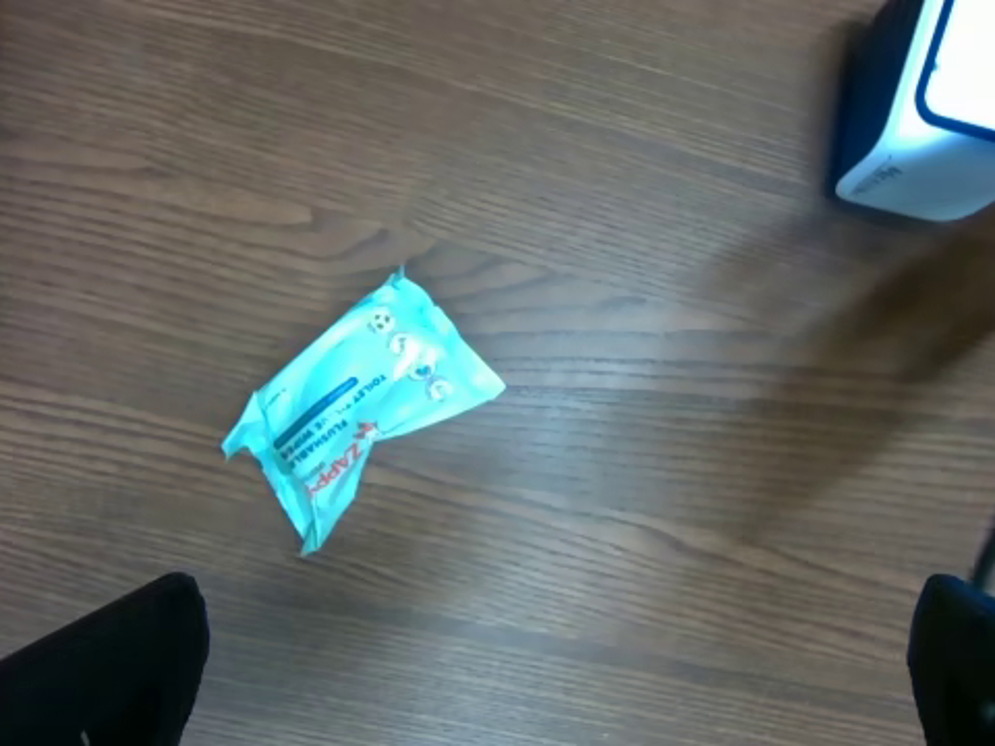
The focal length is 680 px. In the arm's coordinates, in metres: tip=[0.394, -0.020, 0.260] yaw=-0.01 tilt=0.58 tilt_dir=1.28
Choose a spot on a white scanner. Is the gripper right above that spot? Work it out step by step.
White scanner: pixel (950, 102)
Where the gripper would land: (450, 488)
Offset right in the picture ≈ 0.247 m
Offset up in the picture ≈ 0.200 m
Picture right, in the arm's axes = (cos(yaw), sin(yaw)) = (cos(-0.01), sin(-0.01)) = (1.000, -0.010)
Picture up, in the arm's axes = (-sin(yaw), cos(yaw)) = (0.010, 1.000)
Move = offset right · picture right + offset up · picture up = 0.247 · (1.000, -0.010) + 0.200 · (0.010, 1.000) = (0.249, 0.198) m
Target = tip + move = (0.394, -0.020) + (0.249, 0.198) = (0.643, 0.178) m
Distance to move = √(0.249² + 0.198²) = 0.318 m
Lined up (within 0.02 m)? 0.318 ≥ 0.02, so no
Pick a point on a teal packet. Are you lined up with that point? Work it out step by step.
Teal packet: pixel (363, 407)
Where the gripper would land: (450, 488)
Offset right in the picture ≈ -0.044 m
Offset up in the picture ≈ 0.040 m
Picture right, in the arm's axes = (cos(yaw), sin(yaw)) = (cos(-0.01), sin(-0.01)) = (1.000, -0.010)
Picture up, in the arm's axes = (-sin(yaw), cos(yaw)) = (0.010, 1.000)
Move = offset right · picture right + offset up · picture up = -0.044 · (1.000, -0.010) + 0.040 · (0.010, 1.000) = (-0.044, 0.040) m
Target = tip + move = (0.394, -0.020) + (-0.044, 0.040) = (0.350, 0.020) m
Distance to move = √((-0.044)² + 0.040²) = 0.059 m
Lined up (within 0.02 m)? 0.059 ≥ 0.02, so no
